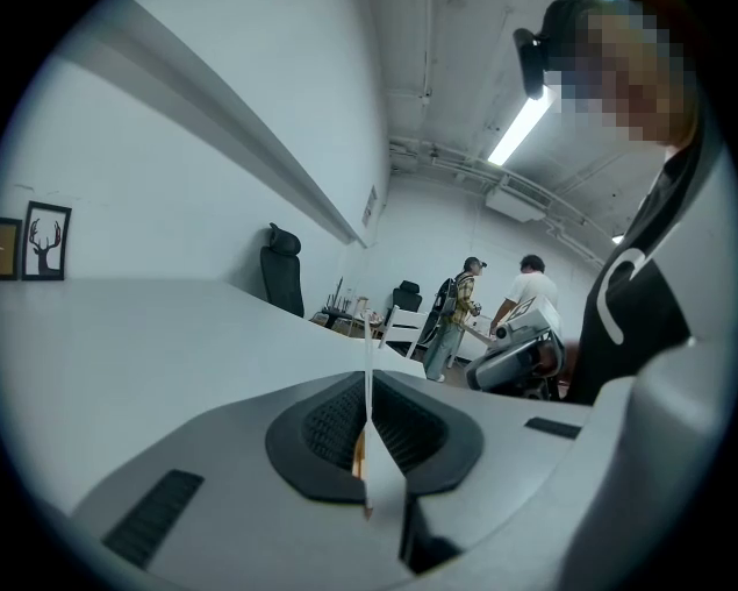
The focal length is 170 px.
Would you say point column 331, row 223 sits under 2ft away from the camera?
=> No
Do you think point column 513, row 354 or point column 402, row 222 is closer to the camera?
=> Point column 513, row 354
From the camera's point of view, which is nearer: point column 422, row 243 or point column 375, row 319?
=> Point column 375, row 319
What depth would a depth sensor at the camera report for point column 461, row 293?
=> 5.9ft
